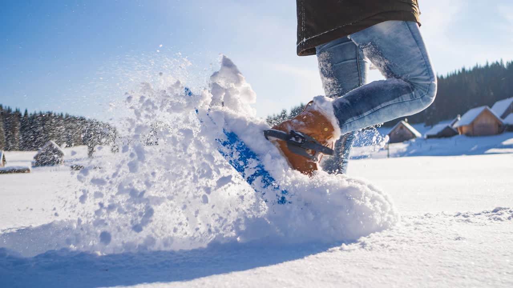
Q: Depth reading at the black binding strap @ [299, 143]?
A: The depth is 109 cm.
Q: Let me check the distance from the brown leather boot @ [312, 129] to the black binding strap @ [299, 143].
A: approx 7 cm
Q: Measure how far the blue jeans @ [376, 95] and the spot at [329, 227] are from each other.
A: Approximately 45 cm.
